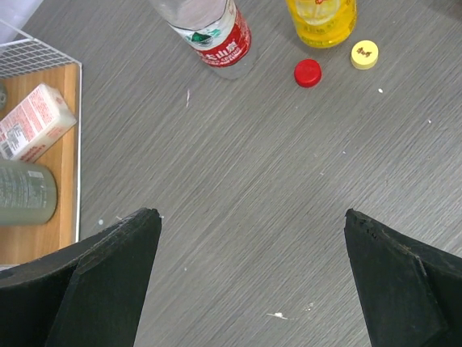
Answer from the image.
Would moving the gripper 0.1 m in its pointing direction leave it still before the red cap? Return JSON.
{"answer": true}
Which way is the small box seen at x=42, y=119 from the gripper, left or right? Return JSON.
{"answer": "left"}
What's the left-right separation from the fingertips to the yellow bottle in m? Round it. Return JSON. Count right as positive.
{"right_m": 0.06}
How far ahead of the fingertips, in the direction they point, is the yellow bottle in m? Round it. Return JSON.
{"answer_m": 0.22}
Does the end effector have to travel left to line up with the red cap? Return JSON.
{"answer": false}
In the approach direction, what's the distance between the fingertips and the small box seen at x=42, y=119 in m? Round it. Return JSON.
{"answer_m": 0.26}
